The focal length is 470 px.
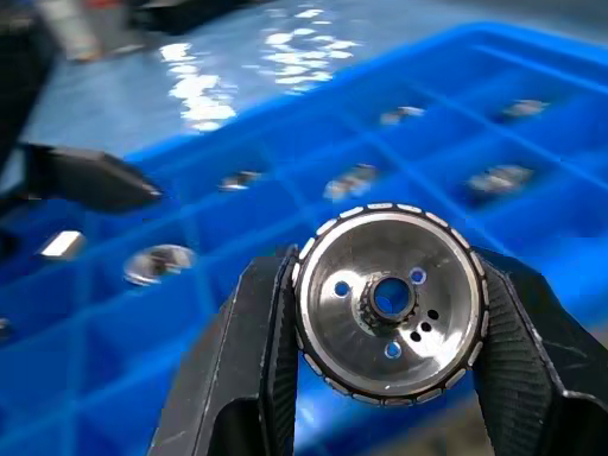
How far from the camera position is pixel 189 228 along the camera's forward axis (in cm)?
24.4

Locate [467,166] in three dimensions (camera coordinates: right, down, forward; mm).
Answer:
(80, -30, 226)

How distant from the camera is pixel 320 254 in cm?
8.6

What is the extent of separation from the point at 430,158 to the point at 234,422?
0.20 metres

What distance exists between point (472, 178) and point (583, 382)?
177 millimetres

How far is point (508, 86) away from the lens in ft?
0.89

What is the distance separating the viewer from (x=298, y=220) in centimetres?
22.3

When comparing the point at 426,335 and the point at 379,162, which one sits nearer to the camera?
the point at 426,335

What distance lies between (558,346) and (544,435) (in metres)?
0.01

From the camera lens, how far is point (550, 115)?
22.5 cm

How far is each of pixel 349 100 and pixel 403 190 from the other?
100mm

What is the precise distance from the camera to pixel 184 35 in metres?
0.84

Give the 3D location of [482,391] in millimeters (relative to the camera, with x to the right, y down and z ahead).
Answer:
(32, 29, 83)

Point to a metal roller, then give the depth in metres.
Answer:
(391, 305), 0.085 metres

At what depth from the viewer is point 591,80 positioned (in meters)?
0.23

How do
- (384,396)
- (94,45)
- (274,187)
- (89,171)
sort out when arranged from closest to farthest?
(384,396) → (89,171) → (274,187) → (94,45)

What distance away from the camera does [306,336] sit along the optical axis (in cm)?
8.2
